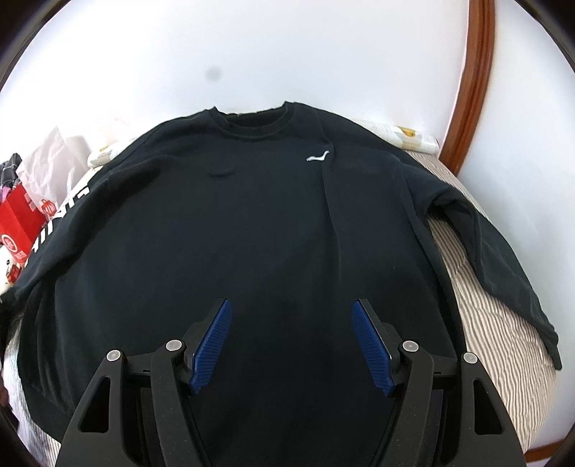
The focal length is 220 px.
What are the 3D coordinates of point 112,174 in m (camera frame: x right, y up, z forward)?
(-0.281, 0.111, 0.248)

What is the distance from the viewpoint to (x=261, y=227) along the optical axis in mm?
241

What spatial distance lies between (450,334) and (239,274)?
202 millimetres

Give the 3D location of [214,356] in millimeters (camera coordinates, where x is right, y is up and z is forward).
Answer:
(-32, -46, 79)

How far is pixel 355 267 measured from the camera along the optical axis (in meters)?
0.20

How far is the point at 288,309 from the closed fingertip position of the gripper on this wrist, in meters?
0.05

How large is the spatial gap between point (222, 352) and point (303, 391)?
0.224 ft

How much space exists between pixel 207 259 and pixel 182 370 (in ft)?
0.52

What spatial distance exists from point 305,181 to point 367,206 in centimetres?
9.6

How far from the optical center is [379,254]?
21.4 cm

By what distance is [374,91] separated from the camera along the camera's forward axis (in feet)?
1.26

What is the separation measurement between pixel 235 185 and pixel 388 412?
0.31 metres

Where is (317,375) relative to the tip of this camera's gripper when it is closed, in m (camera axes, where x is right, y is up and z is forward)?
(0.017, -0.059, 0.012)

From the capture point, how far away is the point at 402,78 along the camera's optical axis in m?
0.35

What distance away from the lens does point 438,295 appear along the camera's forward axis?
0.18 metres

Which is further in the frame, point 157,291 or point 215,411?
point 157,291

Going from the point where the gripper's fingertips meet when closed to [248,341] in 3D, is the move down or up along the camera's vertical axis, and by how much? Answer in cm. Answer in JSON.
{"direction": "down", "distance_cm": 3.9}

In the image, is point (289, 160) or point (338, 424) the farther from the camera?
point (289, 160)

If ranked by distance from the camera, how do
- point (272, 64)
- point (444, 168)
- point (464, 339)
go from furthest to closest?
point (444, 168) → point (272, 64) → point (464, 339)

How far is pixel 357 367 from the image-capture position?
14.3cm

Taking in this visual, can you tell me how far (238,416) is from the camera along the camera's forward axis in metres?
0.12

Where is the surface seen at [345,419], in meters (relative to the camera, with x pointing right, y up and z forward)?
(0.038, -0.123, 0.117)

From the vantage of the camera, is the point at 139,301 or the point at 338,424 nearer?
the point at 338,424

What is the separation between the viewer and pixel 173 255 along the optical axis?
0.689 feet

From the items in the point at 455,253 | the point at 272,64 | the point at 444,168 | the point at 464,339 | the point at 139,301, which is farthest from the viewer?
the point at 444,168

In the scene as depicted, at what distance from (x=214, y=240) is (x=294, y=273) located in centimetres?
9.4

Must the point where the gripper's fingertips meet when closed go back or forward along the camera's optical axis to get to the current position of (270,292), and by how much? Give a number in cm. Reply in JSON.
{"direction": "forward", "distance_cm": 5.9}
